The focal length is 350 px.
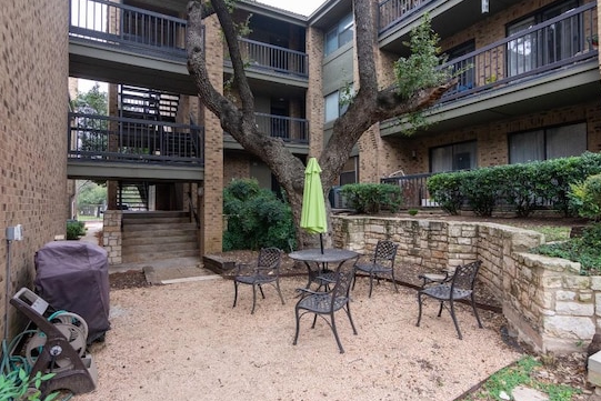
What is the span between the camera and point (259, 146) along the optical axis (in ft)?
25.3

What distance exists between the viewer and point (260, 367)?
370 centimetres

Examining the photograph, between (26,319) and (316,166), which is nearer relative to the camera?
(26,319)

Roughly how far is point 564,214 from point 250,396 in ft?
23.3

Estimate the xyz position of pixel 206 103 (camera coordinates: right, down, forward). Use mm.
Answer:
(-2094, -2159, 7806)

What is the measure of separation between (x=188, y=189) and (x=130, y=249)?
3.57 m

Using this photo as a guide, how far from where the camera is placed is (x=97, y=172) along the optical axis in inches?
358

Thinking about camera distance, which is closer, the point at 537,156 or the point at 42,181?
the point at 42,181

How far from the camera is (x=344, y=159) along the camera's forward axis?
305 inches

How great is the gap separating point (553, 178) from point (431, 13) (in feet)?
22.6

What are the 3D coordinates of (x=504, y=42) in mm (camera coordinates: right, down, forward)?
(5354, -4132, 8884)

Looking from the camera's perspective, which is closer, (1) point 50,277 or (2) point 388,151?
(1) point 50,277

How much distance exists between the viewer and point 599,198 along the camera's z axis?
4102 millimetres

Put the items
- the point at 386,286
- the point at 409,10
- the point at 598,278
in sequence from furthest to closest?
the point at 409,10 > the point at 386,286 > the point at 598,278

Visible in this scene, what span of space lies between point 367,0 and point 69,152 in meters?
7.97

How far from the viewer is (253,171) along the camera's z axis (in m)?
15.6

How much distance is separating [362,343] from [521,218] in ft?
18.1

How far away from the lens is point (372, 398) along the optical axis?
10.1ft

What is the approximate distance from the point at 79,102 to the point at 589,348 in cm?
2395

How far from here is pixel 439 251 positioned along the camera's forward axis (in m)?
7.13

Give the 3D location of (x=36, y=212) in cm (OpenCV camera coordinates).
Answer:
(-358, 16, 487)

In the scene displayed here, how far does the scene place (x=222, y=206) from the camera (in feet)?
35.9

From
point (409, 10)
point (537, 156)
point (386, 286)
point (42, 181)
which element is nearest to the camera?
point (42, 181)
